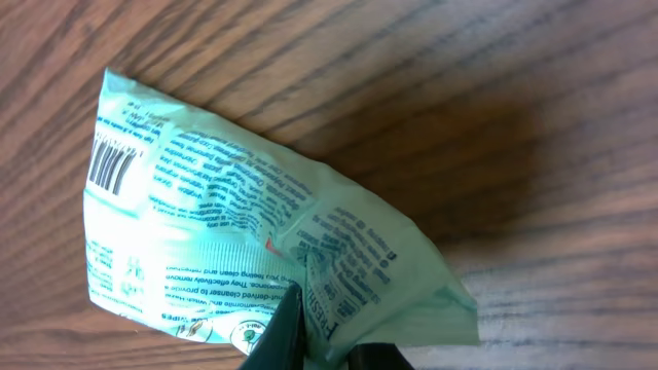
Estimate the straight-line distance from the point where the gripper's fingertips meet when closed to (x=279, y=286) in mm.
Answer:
18

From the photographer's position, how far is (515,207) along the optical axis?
0.290 feet

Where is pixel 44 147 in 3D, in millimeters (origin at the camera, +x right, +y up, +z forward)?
(-116, 15, 136)

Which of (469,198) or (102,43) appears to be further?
(102,43)

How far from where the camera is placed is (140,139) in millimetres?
108

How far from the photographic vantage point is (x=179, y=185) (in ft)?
0.343

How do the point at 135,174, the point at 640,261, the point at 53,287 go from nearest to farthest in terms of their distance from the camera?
the point at 640,261, the point at 135,174, the point at 53,287

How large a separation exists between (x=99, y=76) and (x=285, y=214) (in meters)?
0.088

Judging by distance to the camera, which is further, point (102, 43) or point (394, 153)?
point (102, 43)

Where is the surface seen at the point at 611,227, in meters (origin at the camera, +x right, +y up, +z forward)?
(0.072, -0.011, 0.083)

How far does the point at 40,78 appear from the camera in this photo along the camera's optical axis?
5.00 inches

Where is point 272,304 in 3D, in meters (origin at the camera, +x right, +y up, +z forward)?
(-0.017, -0.039, 0.106)

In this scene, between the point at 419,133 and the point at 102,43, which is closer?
the point at 419,133

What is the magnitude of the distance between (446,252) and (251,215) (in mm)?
59

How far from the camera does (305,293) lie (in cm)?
8.3

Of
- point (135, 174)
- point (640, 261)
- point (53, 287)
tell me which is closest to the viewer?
point (640, 261)

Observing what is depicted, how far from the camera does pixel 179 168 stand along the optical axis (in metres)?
0.104

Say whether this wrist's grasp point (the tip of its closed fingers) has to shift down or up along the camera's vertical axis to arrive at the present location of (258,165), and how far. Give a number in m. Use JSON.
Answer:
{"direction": "up", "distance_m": 0.040}

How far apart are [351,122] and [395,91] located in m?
0.015

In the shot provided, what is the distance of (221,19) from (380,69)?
0.051 metres

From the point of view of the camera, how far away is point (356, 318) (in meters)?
0.072

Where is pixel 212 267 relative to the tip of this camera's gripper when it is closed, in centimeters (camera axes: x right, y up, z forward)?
(-3.7, 0.7, 1.4)

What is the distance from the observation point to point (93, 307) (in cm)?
15.1

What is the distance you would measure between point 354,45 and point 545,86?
49 millimetres

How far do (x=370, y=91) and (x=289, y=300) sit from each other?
2.34 inches

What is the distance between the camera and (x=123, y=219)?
0.115 meters

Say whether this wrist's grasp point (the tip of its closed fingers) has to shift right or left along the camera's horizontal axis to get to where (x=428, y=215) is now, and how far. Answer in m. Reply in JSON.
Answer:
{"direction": "right", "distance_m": 0.030}
